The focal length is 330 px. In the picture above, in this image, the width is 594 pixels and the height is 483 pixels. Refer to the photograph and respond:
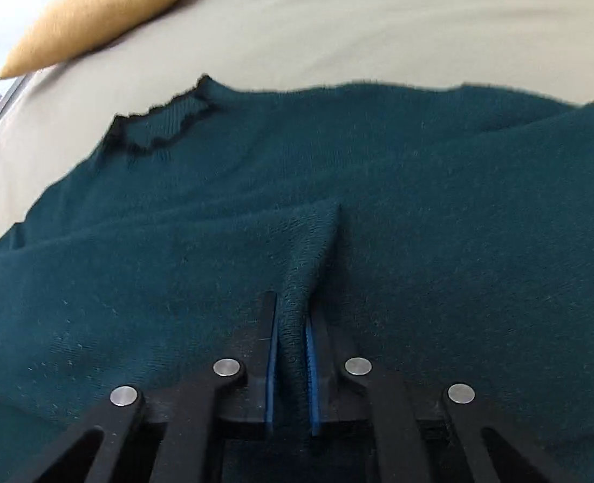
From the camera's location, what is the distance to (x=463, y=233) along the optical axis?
0.401 ft

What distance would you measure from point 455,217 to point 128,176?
0.682 feet

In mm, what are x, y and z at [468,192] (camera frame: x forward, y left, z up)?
(126, -72, 20)

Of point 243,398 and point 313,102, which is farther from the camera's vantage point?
point 313,102

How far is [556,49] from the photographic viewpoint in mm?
140

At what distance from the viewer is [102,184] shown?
217 mm

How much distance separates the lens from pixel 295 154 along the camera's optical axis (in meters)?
0.175

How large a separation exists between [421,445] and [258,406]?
0.039 m

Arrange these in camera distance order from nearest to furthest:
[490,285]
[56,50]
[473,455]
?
1. [473,455]
2. [490,285]
3. [56,50]

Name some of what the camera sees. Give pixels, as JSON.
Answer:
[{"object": "beige bed", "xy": [408, 27]}, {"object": "dark teal knit sweater", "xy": [408, 205]}]

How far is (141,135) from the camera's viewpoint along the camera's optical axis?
0.739 ft

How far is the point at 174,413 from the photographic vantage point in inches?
2.48

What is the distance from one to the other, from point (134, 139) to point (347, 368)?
228 millimetres

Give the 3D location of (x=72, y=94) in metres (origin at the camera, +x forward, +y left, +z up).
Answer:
(0.317, 0.283, 0.179)

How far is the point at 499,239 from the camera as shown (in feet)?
0.382

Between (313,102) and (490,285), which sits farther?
(313,102)

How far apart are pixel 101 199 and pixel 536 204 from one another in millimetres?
261

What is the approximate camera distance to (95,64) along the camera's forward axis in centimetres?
34.1
